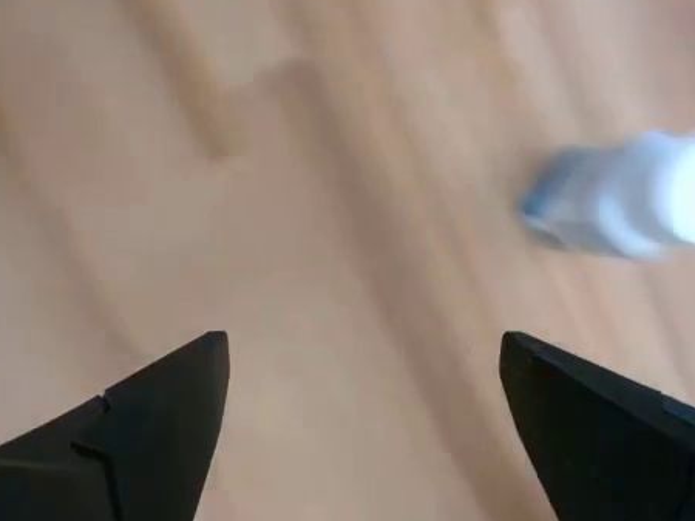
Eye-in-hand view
### Along the hand's own axes, what displacement gets it to the white bottle located at [644, 197]? Report lengths in cm. Roughly is fine.
right 11 cm, then up 1 cm, then forward 9 cm

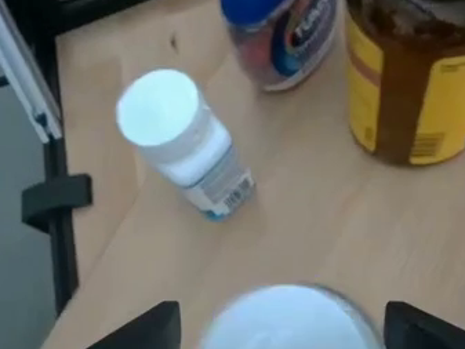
### Along the hand's own axes, what displacement gets it to the small white bottle located at [167, 120]? Report lengths in cm. Roughly is fine.
left 4 cm, then up 4 cm, then forward 10 cm

